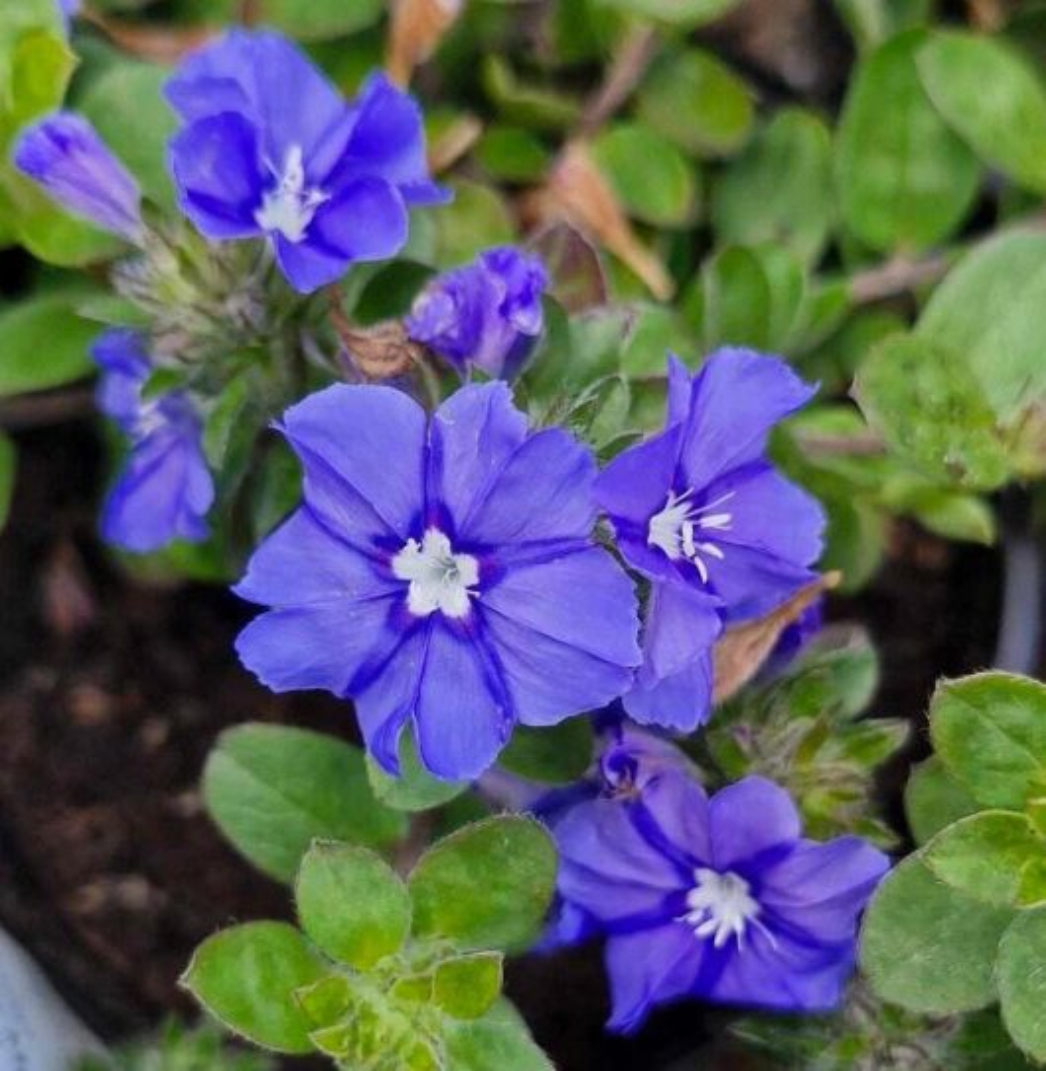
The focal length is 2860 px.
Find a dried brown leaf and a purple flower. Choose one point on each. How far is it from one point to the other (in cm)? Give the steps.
Dried brown leaf: pixel (597, 215), depth ≈ 21.9 cm
Purple flower: pixel (439, 576), depth ≈ 16.7 cm
Gap across the image ≈ 2.9 cm
Depth gap = 21.9 - 16.7 = 5.2 cm
Distance = sqrt(gap across the image^2 + depth gap^2) = sqrt(2.9^2 + 5.2^2) = 6.0 cm
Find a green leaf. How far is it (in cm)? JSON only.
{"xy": [898, 156], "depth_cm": 21.8}
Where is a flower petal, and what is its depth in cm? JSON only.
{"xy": [314, 643], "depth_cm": 16.2}
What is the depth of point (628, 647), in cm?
16.0
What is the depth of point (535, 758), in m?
0.179
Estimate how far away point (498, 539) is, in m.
0.165
